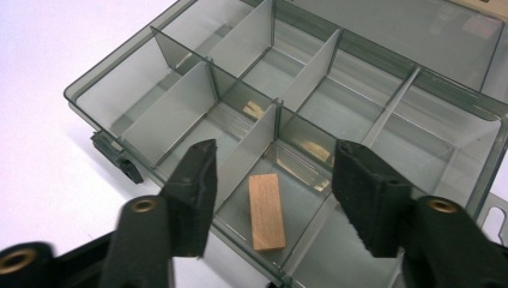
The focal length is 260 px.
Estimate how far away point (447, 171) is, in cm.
15.1
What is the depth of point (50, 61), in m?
0.204
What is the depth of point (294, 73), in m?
0.189
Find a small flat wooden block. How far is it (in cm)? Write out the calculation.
Pixel: (267, 211)
Edges: (262, 174), (269, 249)
Size in the image = sqrt((269 - 262)**2 + (249 - 174)**2) = 75 px
Real size ~ 3.5 cm
Distance from the camera = focal length * real size / size in the image = 260 * 3.5 / 75 = 12.1 cm
